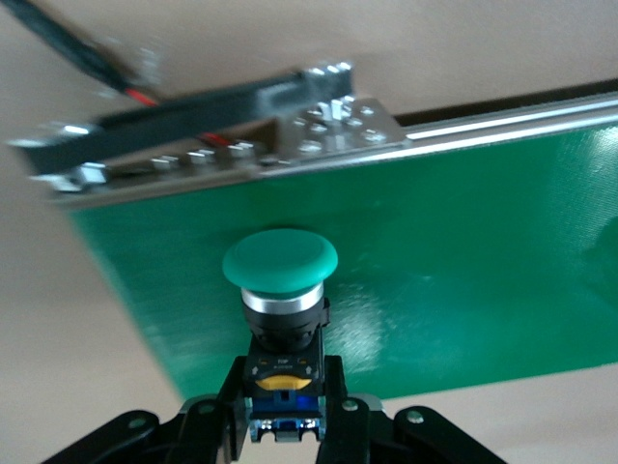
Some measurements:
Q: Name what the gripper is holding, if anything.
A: A green mushroom-head push button
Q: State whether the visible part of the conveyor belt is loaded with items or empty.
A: The visible part of the belt is empty.
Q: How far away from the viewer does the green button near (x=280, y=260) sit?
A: 12.8 cm
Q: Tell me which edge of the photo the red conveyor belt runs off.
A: The belt is green, not red; it runs off the right edge.
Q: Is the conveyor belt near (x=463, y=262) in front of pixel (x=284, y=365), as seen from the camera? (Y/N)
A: N
